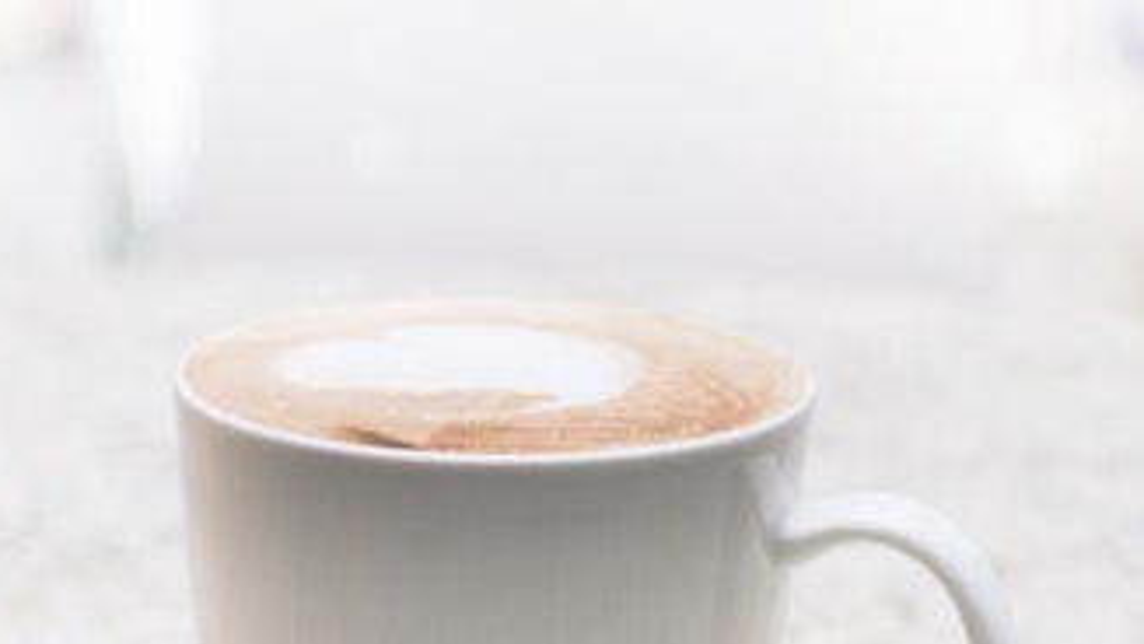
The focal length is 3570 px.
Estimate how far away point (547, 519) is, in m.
0.461
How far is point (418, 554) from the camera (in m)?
0.465
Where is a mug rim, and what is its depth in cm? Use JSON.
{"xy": [498, 460], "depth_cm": 45.8}
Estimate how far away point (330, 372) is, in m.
0.491
